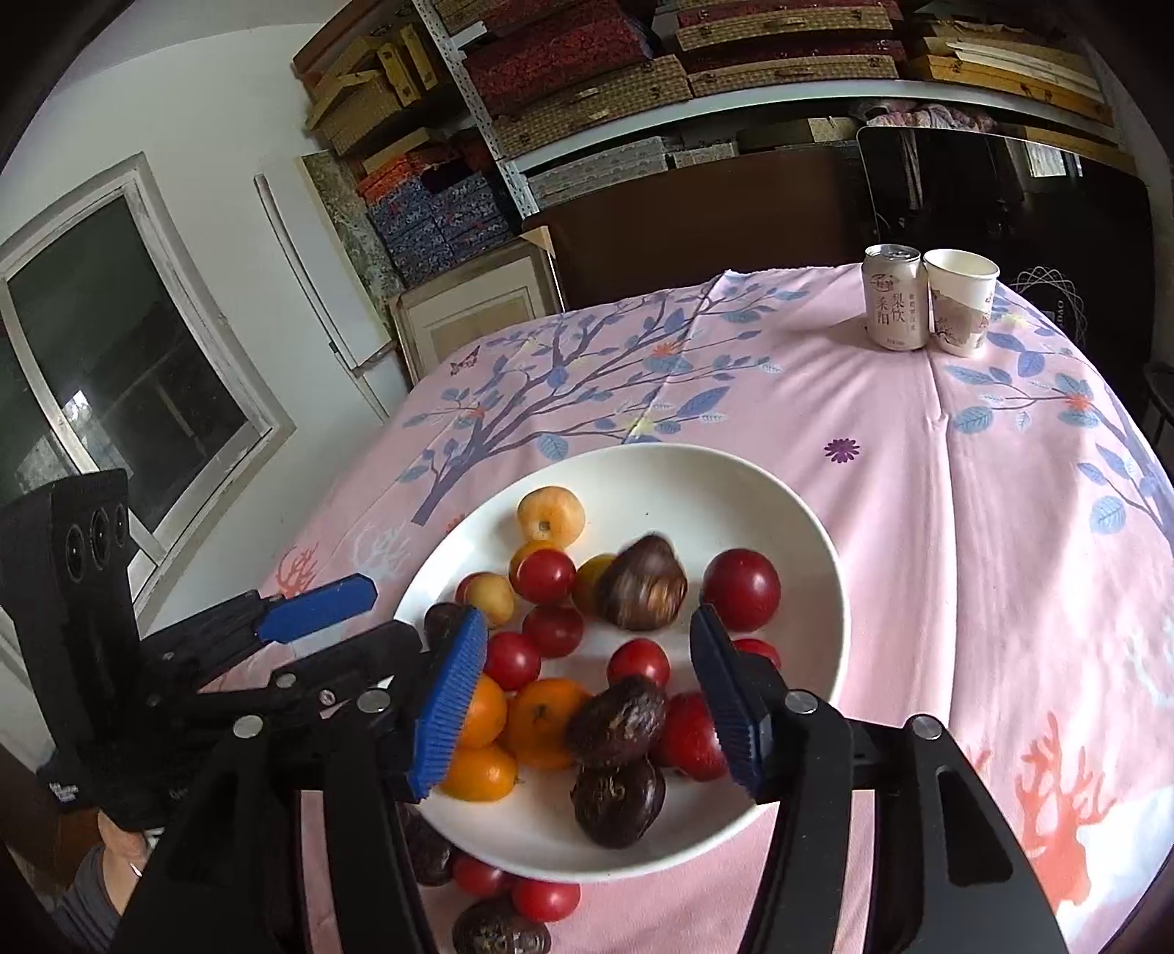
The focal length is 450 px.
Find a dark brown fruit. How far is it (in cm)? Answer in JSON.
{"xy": [642, 588], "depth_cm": 20.8}
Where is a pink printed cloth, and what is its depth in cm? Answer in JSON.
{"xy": [935, 485], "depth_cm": 22.3}
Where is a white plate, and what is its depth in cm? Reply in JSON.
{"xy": [711, 501], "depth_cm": 26.6}
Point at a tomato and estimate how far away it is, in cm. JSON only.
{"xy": [739, 584], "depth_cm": 19.4}
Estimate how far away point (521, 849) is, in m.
0.150
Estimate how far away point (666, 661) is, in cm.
19.6
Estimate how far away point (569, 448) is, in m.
0.398
